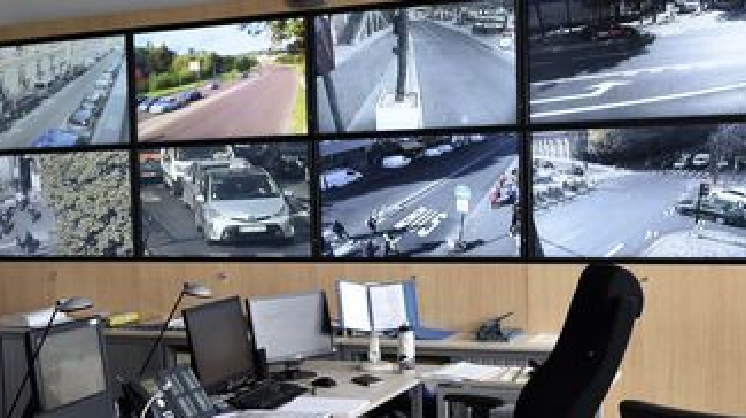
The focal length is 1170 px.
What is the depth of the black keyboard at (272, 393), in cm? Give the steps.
Endpoints: (233, 394), (305, 393)
True span ≈ 27.9 cm
Span in pixels = sqrt((305 - 233)^2 + (394 - 393)^2) = 72 px
Distance from the camera = focal length * true span / span in pixels = 1170 * 27.9 / 72 = 453.4 cm
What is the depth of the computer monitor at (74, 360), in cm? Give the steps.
Endpoints: (67, 323), (67, 405)
True span ≈ 26.0 cm
Span in pixels = 405 - 323 = 82 px
Distance from the camera = focal length * true span / span in pixels = 1170 * 26.0 / 82 = 371.0 cm
